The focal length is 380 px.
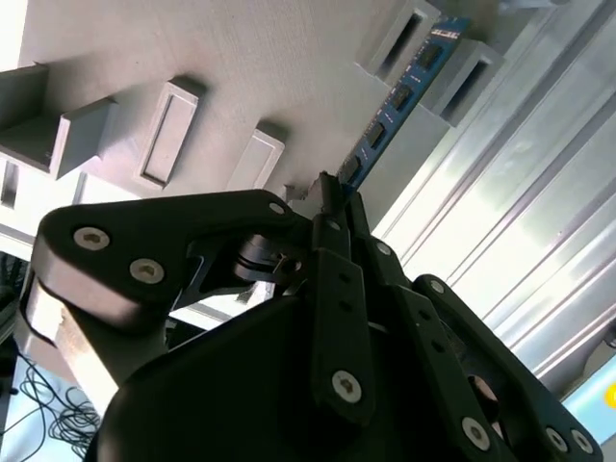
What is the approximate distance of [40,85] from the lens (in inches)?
7.44

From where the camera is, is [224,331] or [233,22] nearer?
[224,331]

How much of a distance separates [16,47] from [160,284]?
0.191m

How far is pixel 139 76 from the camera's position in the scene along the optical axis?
0.190m

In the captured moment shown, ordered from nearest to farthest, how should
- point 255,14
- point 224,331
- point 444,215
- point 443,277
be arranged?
point 224,331 → point 255,14 → point 444,215 → point 443,277

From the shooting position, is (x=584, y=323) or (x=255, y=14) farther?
(x=584, y=323)

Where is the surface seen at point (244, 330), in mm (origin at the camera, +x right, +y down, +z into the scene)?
(-12, 20, 76)

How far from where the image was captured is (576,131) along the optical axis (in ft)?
0.681

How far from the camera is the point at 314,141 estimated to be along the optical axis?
0.671 ft

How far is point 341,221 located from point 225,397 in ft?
0.257

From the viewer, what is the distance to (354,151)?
6.70 inches

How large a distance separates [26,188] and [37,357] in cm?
19.1

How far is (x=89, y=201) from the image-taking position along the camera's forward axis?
235mm

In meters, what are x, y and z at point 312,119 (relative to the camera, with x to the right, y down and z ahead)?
(0.003, -0.056, 0.199)

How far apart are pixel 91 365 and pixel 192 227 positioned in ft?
0.121

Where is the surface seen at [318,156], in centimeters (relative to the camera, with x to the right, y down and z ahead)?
(0.6, -3.9, 20.9)

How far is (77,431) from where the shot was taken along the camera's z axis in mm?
1524

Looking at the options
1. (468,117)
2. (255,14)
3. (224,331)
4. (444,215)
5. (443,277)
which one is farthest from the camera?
(443,277)

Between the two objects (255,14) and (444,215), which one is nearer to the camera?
(255,14)

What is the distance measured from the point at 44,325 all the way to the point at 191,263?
33 mm

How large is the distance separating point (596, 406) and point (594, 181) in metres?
0.166

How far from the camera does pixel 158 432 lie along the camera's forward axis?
0.053m

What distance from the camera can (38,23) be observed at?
0.586ft
